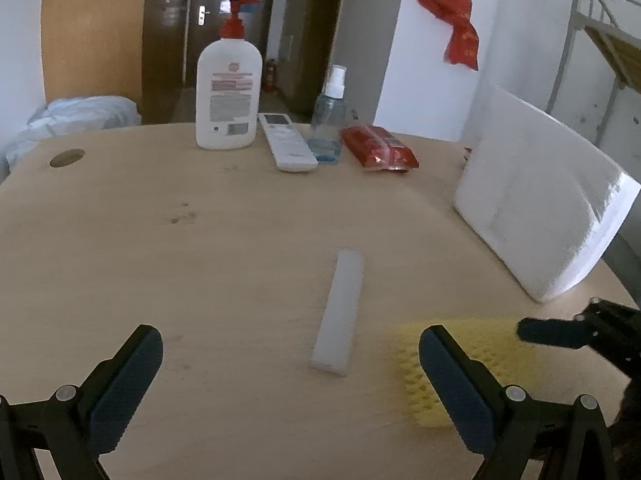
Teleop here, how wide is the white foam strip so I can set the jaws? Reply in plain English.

The white foam strip is roughly 2.4 cm across.

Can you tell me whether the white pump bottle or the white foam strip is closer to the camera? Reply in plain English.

Comparing the white pump bottle with the white foam strip, the nearer to the camera is the white foam strip.

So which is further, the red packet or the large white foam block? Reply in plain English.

Looking at the red packet and the large white foam block, the one further back is the red packet.

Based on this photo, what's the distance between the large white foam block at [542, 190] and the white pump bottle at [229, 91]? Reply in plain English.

The estimated distance from the white pump bottle to the large white foam block is 36.1 cm.

